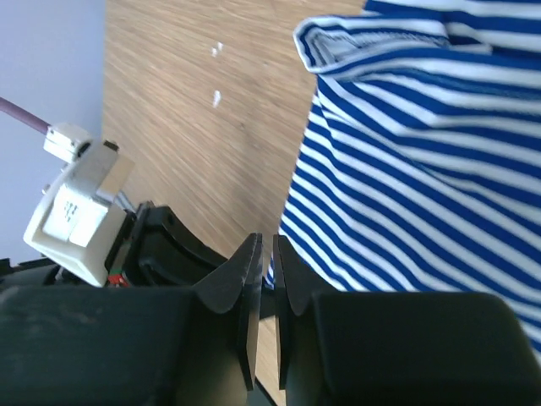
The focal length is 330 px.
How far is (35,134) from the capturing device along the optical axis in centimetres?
59.0

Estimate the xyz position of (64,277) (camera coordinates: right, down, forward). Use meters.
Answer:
(-0.137, 0.050, 0.217)

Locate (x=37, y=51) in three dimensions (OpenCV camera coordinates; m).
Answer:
(-0.378, -0.244, 0.528)

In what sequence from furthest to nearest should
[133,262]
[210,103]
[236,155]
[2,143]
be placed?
1. [2,143]
2. [210,103]
3. [236,155]
4. [133,262]

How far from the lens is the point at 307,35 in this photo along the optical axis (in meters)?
0.174

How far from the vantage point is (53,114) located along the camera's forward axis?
23.19 inches

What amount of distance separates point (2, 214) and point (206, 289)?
73.3 cm

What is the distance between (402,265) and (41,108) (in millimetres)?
649

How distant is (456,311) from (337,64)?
15.3cm

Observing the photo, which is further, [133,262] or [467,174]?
[133,262]

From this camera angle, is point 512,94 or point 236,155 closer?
point 512,94

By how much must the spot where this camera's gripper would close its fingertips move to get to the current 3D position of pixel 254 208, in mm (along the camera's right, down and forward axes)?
(-12, -13, 136)

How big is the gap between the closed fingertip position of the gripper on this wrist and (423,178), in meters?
0.082

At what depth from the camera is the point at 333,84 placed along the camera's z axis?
176 mm

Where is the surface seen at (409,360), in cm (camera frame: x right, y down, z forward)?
(1.3, 1.5, 3.0)

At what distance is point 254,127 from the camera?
27.3cm

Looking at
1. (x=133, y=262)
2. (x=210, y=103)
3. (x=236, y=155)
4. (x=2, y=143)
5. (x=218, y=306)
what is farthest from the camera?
(x=2, y=143)

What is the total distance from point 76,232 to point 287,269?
5.06 inches

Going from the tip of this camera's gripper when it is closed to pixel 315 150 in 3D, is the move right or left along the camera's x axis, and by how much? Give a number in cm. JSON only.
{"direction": "right", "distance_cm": 3.0}

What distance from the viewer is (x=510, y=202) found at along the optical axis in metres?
0.138

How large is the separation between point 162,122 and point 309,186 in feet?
0.852

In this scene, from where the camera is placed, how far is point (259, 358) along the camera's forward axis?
1.011ft

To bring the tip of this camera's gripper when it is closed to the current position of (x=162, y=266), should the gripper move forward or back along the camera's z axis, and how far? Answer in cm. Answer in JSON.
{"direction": "forward", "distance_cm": 4.4}

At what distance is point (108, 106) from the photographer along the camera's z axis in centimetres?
54.4

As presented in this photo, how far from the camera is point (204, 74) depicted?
0.317 metres

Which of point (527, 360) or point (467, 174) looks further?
point (467, 174)

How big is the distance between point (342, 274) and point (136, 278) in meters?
0.121
